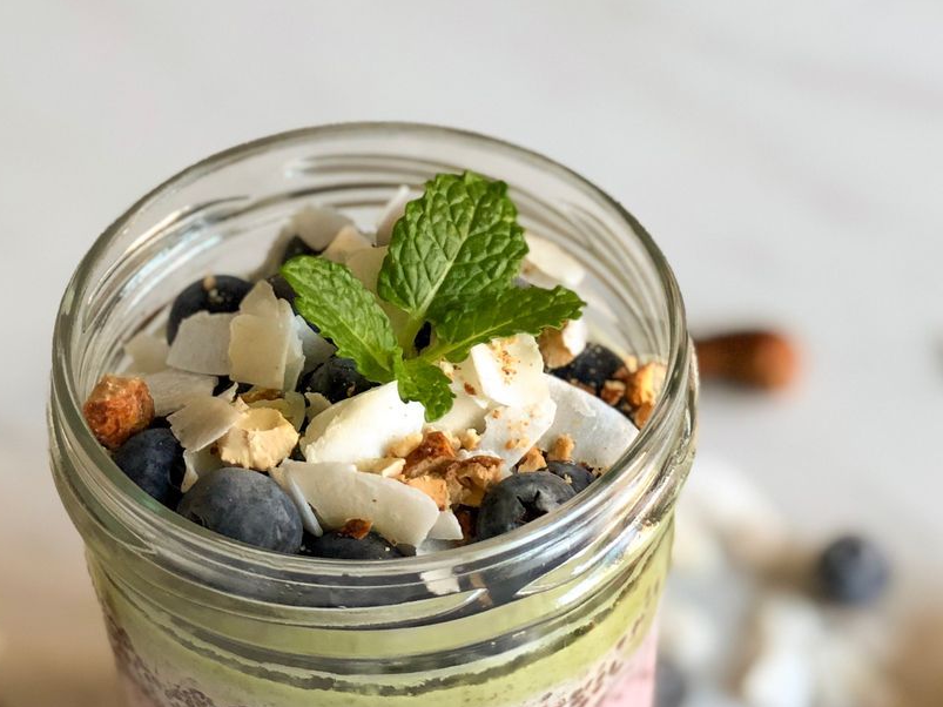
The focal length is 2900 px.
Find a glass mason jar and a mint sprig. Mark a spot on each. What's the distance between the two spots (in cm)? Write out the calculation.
Glass mason jar: at (382, 679), depth ≈ 35.8 cm
Mint sprig: at (431, 289), depth ≈ 37.0 cm
Offset in the image plane ≈ 5.0 cm
Depth offset = 37.0 - 35.8 = 1.2 cm
Total distance = √(offset in the image plane² + depth offset²) = √(5.0² + 1.2²) = 5.1 cm
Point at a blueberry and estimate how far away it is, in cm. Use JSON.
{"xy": [244, 509], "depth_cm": 35.4}
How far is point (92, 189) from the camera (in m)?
0.521
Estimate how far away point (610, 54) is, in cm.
55.2
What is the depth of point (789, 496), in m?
0.492
